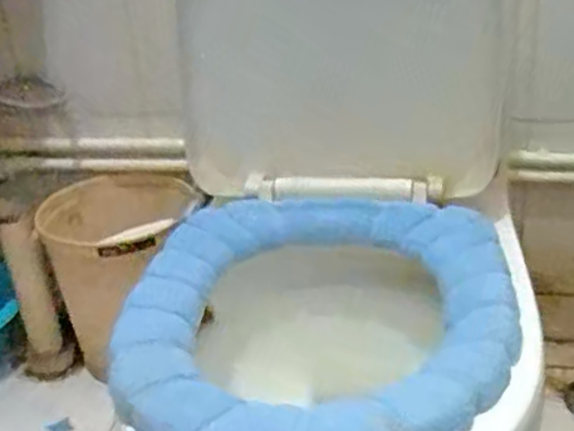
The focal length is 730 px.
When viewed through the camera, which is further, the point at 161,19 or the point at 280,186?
the point at 161,19

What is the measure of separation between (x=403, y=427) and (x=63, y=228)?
0.89 metres

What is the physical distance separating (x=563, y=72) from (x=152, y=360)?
0.70 metres

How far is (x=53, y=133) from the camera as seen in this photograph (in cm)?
123.1

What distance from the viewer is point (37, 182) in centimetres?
125.6

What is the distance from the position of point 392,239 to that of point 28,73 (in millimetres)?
736

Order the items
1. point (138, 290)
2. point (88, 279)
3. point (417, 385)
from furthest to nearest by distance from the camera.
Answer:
point (88, 279) → point (138, 290) → point (417, 385)

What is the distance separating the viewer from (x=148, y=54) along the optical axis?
118.6cm

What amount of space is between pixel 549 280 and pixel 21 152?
0.89 metres

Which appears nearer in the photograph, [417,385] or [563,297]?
[417,385]

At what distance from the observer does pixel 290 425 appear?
47.8 cm

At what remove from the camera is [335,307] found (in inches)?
32.16

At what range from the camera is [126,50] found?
47.13 inches

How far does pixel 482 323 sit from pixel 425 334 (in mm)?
224

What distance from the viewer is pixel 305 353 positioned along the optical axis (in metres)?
0.84

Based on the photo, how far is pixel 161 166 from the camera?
48.10 inches

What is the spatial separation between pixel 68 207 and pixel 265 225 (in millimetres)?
586

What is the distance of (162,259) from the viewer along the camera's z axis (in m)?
0.70

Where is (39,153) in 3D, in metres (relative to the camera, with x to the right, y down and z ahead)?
(-0.401, -0.100, 1.249)

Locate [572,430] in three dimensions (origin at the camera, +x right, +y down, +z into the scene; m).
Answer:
(0.412, 0.312, 1.012)

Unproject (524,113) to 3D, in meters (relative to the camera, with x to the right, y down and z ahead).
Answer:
(0.348, -0.150, 1.037)

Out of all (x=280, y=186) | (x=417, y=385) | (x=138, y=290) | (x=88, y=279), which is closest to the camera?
(x=417, y=385)

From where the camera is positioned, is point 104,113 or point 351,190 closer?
point 351,190
